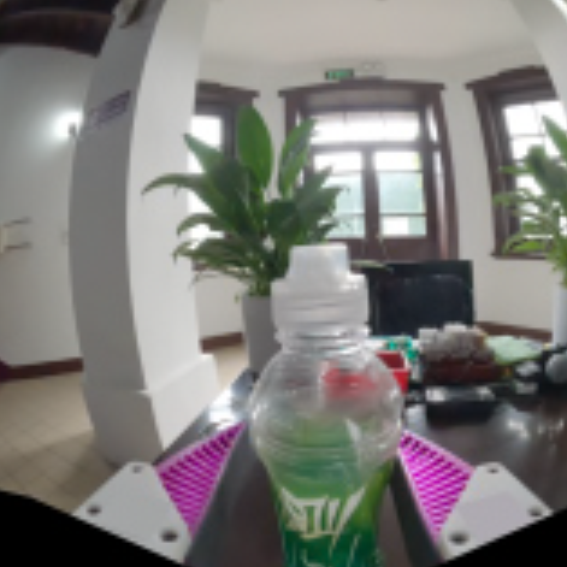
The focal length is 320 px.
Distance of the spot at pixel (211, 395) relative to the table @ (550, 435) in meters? 1.62 metres.
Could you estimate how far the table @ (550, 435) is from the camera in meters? 0.25 metres.
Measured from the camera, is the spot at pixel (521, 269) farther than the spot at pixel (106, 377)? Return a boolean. True
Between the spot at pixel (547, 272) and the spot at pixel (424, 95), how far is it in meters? 2.48 metres.
